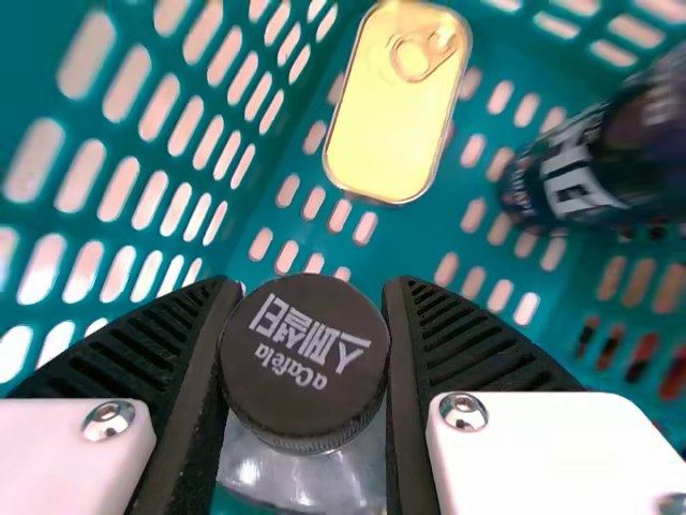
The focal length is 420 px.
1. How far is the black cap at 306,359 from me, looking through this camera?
Around 9.2 cm.
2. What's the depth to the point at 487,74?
Maybe 25.5 cm.
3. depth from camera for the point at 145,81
Somewhere near 13.9 cm.
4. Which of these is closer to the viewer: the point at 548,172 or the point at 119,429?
That would be the point at 119,429.
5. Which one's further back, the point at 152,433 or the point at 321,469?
Looks like the point at 321,469.
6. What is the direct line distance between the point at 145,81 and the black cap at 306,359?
roughly 11.0 cm
